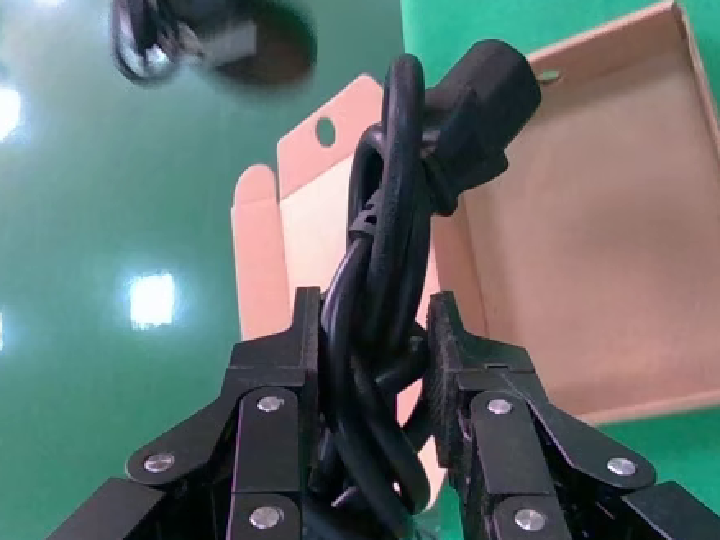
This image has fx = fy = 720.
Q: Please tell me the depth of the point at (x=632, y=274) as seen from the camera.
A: 46.2cm.
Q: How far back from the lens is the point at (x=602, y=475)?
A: 10.6cm.
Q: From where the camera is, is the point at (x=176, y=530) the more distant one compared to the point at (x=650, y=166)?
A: No.
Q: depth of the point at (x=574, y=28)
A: 51.1cm.
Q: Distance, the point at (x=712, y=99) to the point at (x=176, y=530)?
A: 41.6cm.
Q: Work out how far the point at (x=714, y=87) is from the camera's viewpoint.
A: 46.0cm.
